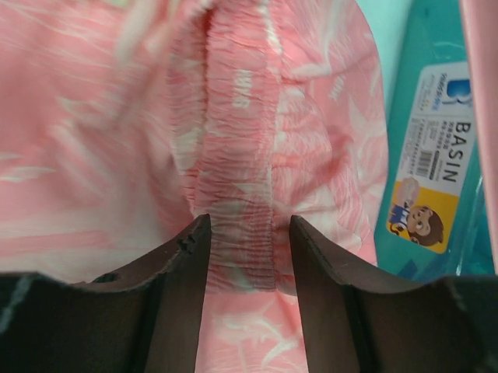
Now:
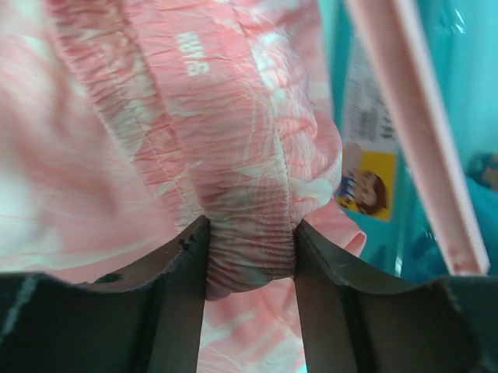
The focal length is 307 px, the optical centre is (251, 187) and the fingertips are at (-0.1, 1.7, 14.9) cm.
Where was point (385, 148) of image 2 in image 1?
[444, 187]
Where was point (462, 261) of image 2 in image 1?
out of view
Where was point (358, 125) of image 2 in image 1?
[417, 163]
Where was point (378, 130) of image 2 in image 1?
[439, 171]
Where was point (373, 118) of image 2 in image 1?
[434, 159]
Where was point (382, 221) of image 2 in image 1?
[434, 251]
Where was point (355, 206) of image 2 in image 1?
[407, 234]
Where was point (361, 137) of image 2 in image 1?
[420, 174]
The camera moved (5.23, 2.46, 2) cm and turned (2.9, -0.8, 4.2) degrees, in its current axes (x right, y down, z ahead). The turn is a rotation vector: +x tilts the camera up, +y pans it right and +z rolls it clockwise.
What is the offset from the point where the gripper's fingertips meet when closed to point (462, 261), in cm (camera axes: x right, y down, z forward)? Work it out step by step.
Same point in image 1: out of view, so can't triangulate
Estimated depth ≈ 13.8 cm
Right of the camera ≈ 9.7 cm
Down from the camera ≈ 3.4 cm
Offset = (right, down, depth) - fingertips = (9.7, 3.4, 13.8) - (-0.1, 1.7, 14.9) = (9.8, 1.7, -1.1) cm
Is that point where the fingertips would close? no
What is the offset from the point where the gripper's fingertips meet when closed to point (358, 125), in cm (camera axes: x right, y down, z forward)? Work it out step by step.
Same point in image 1: (417, 163)
Lens distortion: small
With the camera's turn undone = (417, 163) rotated by (-2.9, 0.8, -4.2) degrees = (420, 166)
Parallax in x = 420 - 358 = 62 px
Pixels from centre = 420 - 251 = 169 px
Depth = (focal length * move right - pixels from centre * move ahead) / parallax = (307 * 5.23 - 169 * 2) / 62 = (1605.61 - 338) / 62 = 1267.61 / 62 = 20.4 cm
Right of the camera = (x - centre x) * depth / focal length = (358 - 251) * 20.4 / 307 = 7.1 cm
Down from the camera = (y - centre y) * depth / focal length = (125 - 187) * 20.4 / 307 = -4.1 cm
Offset = (right, down, depth) - fingertips = (7.1, -4.1, 20.4) - (-0.1, 1.7, 14.9) = (7.2, -5.8, 5.5) cm
Is that point where the fingertips would close? no
